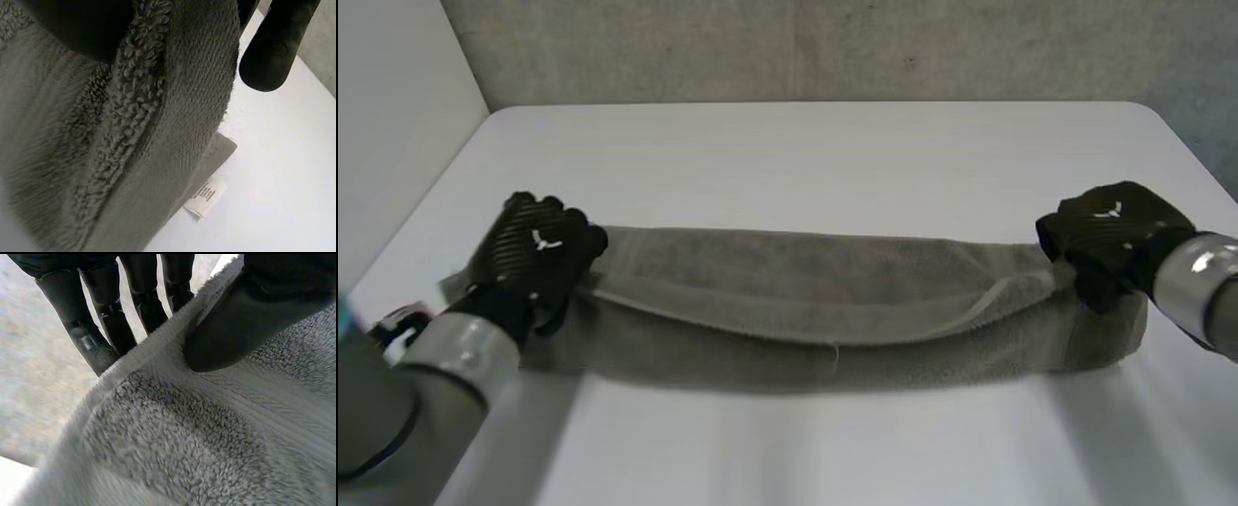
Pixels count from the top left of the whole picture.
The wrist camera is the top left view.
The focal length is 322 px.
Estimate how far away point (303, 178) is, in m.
0.37
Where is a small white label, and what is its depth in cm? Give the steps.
Location: (206, 199)
Edges: (198, 190), (214, 205)
Apparent size = √((214 - 198)² + (205 - 190)²) = 22 px
True size ≈ 1.8 cm
Distance from the camera = focal length × true size / apparent size = 322 × 1.8 / 22 = 26.3 cm
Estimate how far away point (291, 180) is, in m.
0.35
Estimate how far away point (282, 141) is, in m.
0.39
